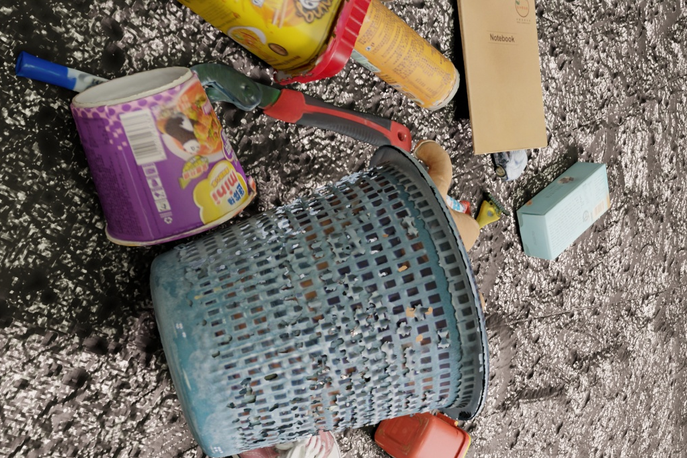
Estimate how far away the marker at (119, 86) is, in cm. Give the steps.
Edges: (17, 59), (192, 76)
Physical size across the line of sight ≈ 13.4 cm
Apparent size = √((192 - 17)² + (76 - 59)²) = 176 px
Focal length ≈ 620 px
Depth = focal length · physical size / apparent size = 620 · 13.4 / 176 = 47.2 cm
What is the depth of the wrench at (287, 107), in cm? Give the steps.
Edges: (197, 76), (412, 139)
Physical size across the line of sight ≈ 21.0 cm
Apparent size = √((412 - 197)² + (139 - 76)²) = 224 px
Depth = focal length · physical size / apparent size = 620 · 21.0 / 224 = 58.1 cm
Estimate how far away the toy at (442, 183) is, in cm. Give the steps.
Edges: (377, 149), (477, 238)
Physical size across the line of sight ≈ 14.5 cm
Apparent size = √((477 - 377)² + (238 - 149)²) = 134 px
Depth = focal length · physical size / apparent size = 620 · 14.5 / 134 = 67.1 cm
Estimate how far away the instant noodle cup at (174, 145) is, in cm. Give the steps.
Edges: (137, 72), (184, 237)
Physical size across the line of sight ≈ 12.3 cm
Apparent size = √((184 - 137)² + (237 - 72)²) = 172 px
Depth = focal length · physical size / apparent size = 620 · 12.3 / 172 = 44.3 cm
